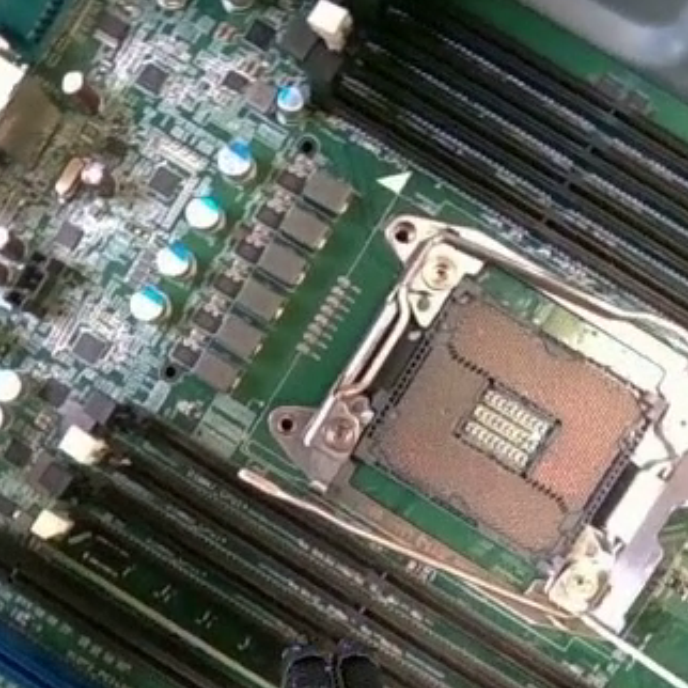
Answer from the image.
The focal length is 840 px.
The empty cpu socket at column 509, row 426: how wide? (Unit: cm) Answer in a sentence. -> Measured across, the empty cpu socket at column 509, row 426 comes to 5.8 centimeters.
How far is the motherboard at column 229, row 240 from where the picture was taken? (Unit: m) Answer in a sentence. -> The motherboard at column 229, row 240 has a depth from the camera of 0.214 meters.
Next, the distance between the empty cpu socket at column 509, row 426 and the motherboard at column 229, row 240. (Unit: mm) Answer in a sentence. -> The direct distance between the empty cpu socket at column 509, row 426 and the motherboard at column 229, row 240 works out to 85 millimeters.
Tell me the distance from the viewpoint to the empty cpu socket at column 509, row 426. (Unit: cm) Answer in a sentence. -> Looking through the camera, the empty cpu socket at column 509, row 426 is about 21.1 centimeters away.
